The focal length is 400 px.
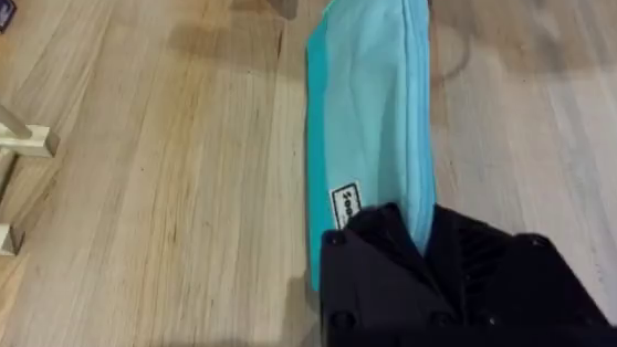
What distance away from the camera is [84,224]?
10.00 inches

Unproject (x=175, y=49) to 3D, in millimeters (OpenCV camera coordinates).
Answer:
(-105, -98, 321)

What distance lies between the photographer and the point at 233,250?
10.03 inches

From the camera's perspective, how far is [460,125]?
1.028 feet

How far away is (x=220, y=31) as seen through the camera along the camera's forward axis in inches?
13.13

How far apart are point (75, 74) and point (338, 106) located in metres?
0.204

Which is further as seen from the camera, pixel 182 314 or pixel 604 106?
pixel 604 106

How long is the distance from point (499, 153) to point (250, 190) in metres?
0.189

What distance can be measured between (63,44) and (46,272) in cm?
17.7

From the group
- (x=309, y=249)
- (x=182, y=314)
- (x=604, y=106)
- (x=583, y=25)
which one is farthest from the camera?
(x=583, y=25)

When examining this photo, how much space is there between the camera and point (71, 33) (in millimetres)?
320

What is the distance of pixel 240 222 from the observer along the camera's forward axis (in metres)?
0.263

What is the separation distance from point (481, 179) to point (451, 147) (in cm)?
3.2

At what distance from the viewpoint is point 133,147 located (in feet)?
0.920

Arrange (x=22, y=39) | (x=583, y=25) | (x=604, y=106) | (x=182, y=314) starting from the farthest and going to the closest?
(x=583, y=25) > (x=604, y=106) > (x=22, y=39) > (x=182, y=314)

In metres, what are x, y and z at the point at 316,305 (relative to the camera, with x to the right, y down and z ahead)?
(0.005, 0.081, 0.244)

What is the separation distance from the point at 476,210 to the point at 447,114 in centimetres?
8.1

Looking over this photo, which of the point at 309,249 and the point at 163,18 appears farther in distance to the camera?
the point at 163,18

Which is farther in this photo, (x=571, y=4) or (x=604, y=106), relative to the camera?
(x=571, y=4)

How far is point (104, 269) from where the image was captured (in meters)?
0.243

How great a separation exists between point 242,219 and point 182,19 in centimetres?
18.2

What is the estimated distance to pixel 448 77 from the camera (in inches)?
13.14

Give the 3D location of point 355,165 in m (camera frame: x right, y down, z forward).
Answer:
(0.025, -0.004, 0.217)
